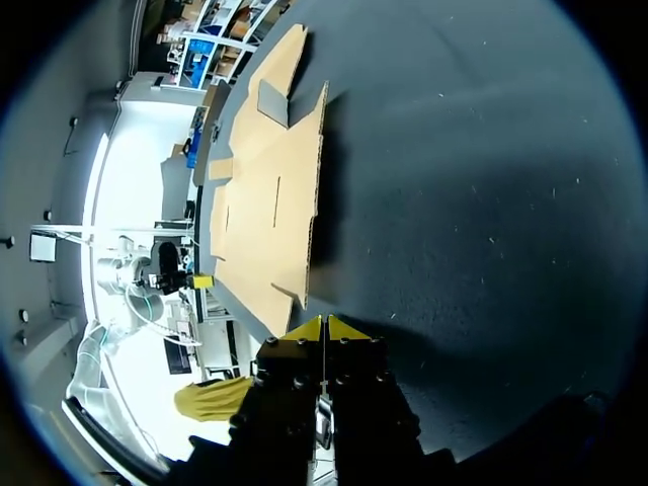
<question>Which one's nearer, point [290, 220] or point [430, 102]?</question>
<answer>point [430, 102]</answer>
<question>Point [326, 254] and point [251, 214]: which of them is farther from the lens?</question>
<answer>point [251, 214]</answer>
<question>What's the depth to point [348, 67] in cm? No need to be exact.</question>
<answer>11 cm</answer>
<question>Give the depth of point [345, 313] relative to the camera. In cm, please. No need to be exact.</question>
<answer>11 cm</answer>
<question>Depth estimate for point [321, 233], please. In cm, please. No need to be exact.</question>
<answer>13 cm</answer>
